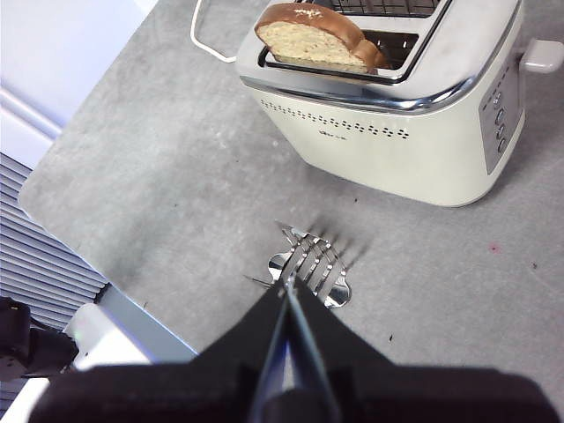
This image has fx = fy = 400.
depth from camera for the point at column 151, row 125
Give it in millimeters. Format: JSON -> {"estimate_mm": 762}
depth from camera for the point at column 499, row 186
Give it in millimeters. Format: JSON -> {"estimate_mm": 412}
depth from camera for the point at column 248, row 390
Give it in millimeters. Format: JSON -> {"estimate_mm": 66}
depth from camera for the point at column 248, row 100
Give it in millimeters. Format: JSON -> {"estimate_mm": 662}
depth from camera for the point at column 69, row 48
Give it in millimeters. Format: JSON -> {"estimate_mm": 1337}
